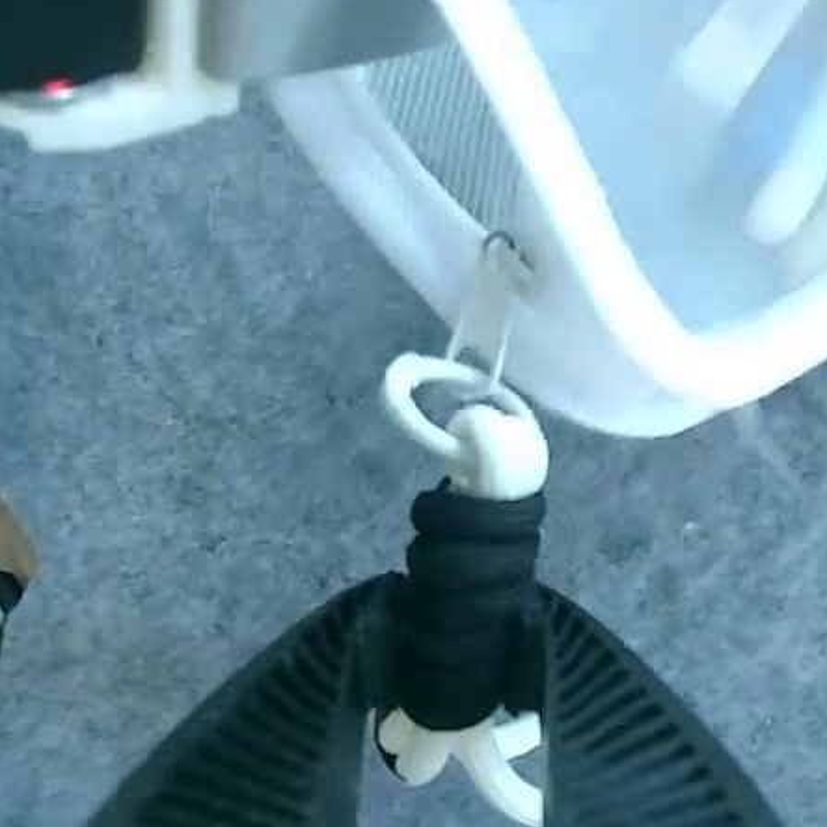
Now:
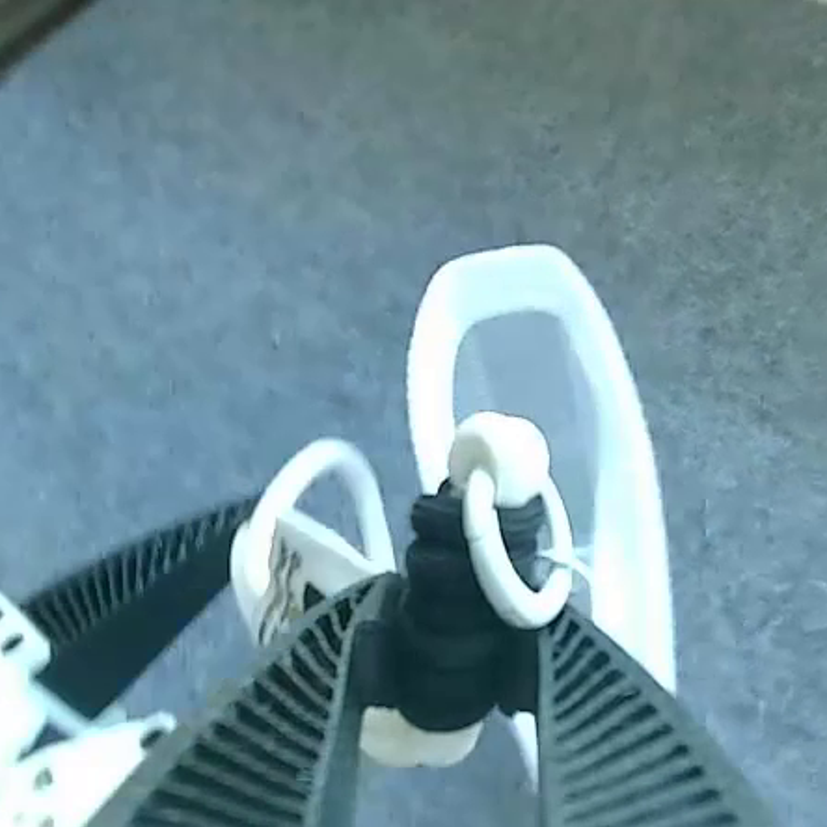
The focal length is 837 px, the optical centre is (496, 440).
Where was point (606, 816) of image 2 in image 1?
on the gripper
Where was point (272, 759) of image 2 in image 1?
on the gripper
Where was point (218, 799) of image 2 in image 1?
on the gripper
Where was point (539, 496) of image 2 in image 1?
moved
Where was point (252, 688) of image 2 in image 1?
on the gripper
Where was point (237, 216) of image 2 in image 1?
out of view
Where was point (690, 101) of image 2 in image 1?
out of view
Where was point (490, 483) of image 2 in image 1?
moved
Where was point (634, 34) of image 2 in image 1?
out of view
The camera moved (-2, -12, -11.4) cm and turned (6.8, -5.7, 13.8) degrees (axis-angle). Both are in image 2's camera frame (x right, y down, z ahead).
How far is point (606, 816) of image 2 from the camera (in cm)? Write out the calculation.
In image 1: it moves with the camera, so can't triangulate
Depth by eye ≈ 8.5 cm
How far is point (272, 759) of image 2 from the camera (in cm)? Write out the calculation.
In image 1: it moves with the camera, so can't triangulate
Depth by eye ≈ 9.2 cm
